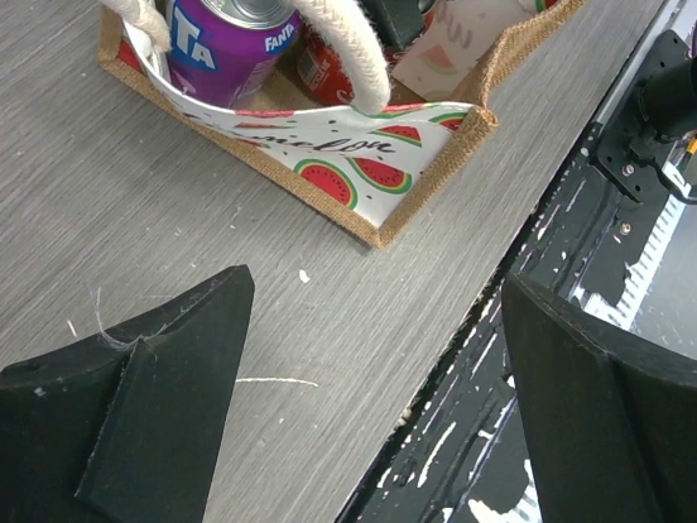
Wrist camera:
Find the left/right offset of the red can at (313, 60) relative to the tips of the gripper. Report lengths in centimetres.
left: 4.4
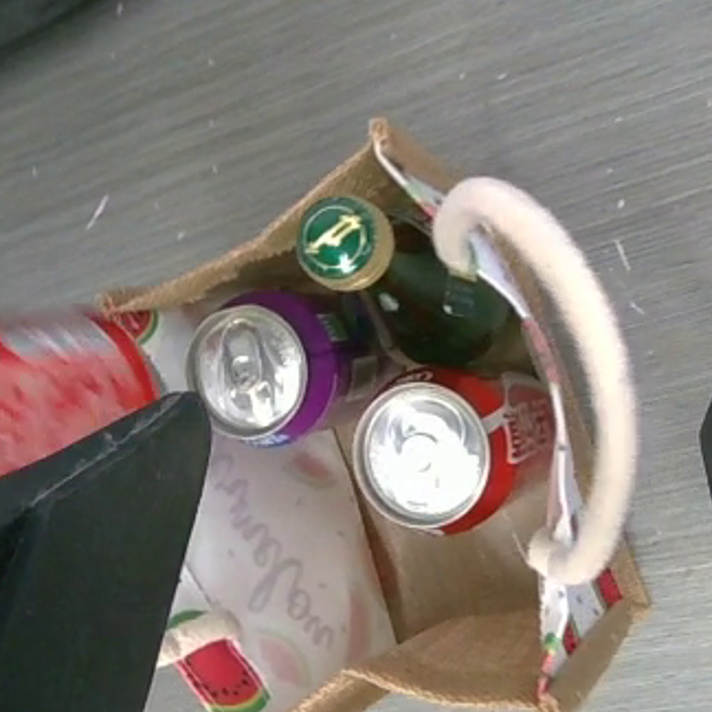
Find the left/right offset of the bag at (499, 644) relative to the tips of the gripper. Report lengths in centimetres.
right: 1.5
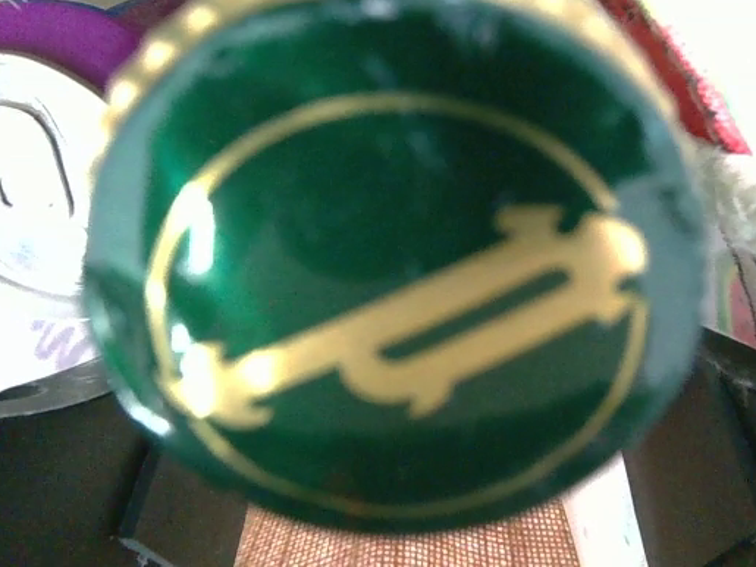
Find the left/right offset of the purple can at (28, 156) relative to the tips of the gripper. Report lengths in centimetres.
left: 7.1
